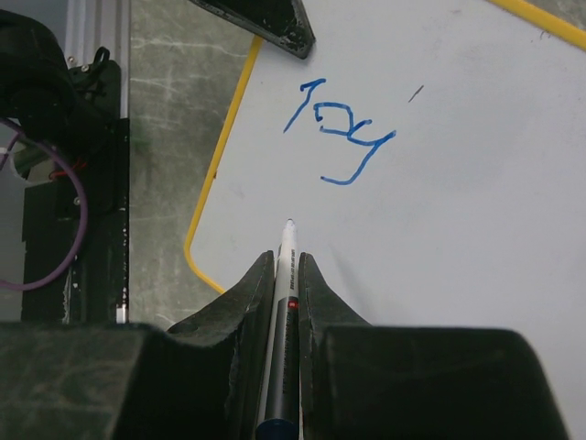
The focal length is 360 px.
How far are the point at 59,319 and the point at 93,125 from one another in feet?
0.69

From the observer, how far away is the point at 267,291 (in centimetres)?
11.4

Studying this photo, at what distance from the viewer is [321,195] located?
24.6cm

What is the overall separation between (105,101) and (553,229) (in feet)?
1.54

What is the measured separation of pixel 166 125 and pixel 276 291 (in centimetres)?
35.6

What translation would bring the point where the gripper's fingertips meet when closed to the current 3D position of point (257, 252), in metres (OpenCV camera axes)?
(-0.029, 0.009, 0.141)

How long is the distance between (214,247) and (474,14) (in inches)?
9.45

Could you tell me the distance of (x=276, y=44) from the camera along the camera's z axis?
0.22m

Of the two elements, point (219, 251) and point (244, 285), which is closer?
point (244, 285)

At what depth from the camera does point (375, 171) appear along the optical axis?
22.4 cm

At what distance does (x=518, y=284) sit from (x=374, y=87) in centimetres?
14.2

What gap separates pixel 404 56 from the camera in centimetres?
19.5

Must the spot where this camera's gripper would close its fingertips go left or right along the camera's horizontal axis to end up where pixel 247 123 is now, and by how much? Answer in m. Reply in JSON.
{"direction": "left", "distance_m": 0.031}

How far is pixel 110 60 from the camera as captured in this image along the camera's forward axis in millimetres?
458

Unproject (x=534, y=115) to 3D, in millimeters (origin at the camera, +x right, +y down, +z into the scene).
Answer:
(117, -51, 178)

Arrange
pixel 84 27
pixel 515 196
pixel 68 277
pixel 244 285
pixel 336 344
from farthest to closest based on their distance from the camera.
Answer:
1. pixel 84 27
2. pixel 68 277
3. pixel 515 196
4. pixel 244 285
5. pixel 336 344

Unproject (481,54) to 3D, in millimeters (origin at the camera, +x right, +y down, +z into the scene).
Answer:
(91, -82, 179)

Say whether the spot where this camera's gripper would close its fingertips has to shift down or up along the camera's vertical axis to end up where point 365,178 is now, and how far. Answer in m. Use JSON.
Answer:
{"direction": "up", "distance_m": 0.044}

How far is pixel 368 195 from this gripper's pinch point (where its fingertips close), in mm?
101

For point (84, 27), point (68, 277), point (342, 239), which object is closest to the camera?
point (342, 239)

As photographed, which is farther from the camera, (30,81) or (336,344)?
(30,81)

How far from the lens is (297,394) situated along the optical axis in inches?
3.51

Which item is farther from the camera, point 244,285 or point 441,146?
point 441,146

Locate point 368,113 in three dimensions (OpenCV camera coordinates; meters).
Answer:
(0.041, -0.062, 0.214)

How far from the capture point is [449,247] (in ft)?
0.72

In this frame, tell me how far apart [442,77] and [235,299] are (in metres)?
0.16

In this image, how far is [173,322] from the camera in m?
0.36
